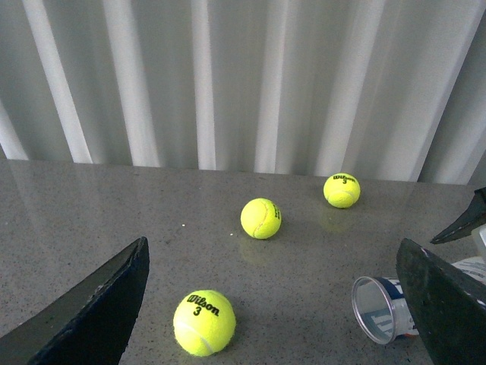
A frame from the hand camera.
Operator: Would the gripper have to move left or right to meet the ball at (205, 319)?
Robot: left
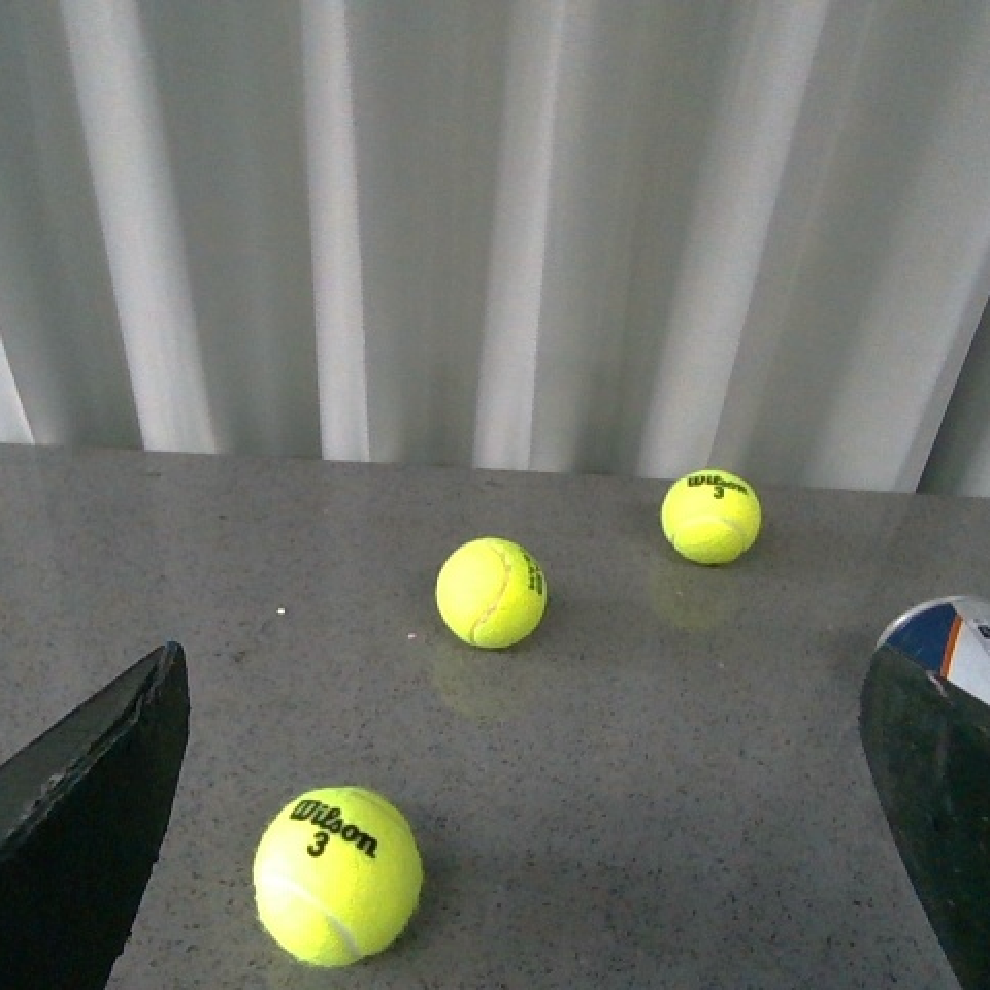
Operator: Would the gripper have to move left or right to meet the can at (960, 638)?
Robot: right
